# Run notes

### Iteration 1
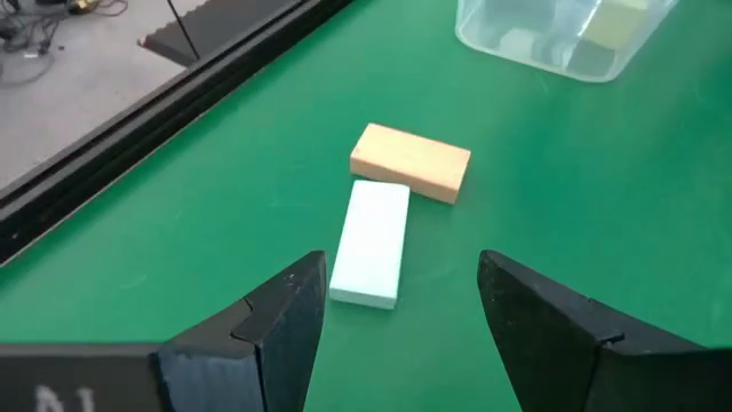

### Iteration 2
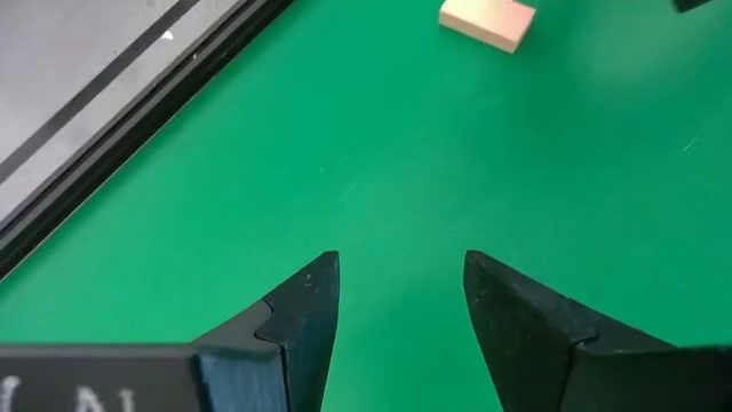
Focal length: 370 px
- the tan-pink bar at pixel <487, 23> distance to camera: 262 millimeters
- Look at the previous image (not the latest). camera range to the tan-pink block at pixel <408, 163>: 199 millimeters
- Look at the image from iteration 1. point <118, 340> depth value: 162 millimeters
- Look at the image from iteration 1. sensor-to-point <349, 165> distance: 218 millimeters
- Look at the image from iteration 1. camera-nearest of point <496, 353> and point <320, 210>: Point <496, 353>
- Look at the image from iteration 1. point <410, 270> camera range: 181 millimeters
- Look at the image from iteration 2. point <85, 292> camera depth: 267 millimeters
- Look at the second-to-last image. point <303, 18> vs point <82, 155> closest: Point <82, 155>
